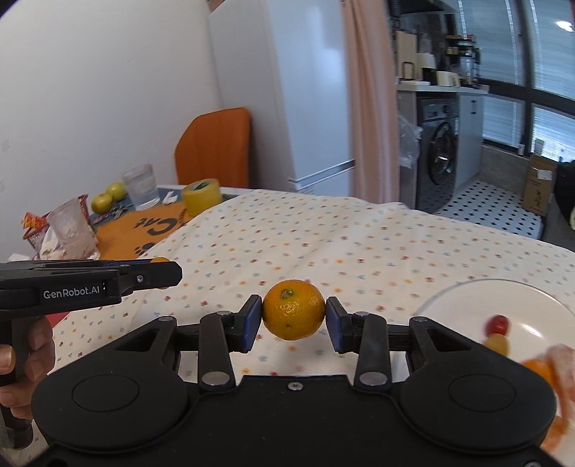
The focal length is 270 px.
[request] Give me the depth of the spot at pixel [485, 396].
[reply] About 0.04 metres
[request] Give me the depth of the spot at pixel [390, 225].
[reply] About 0.39 metres
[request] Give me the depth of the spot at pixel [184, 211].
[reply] About 0.54 metres
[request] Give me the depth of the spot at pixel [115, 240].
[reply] About 0.48 metres
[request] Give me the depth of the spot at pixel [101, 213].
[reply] About 0.62 metres
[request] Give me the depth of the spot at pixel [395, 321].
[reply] About 0.24 metres
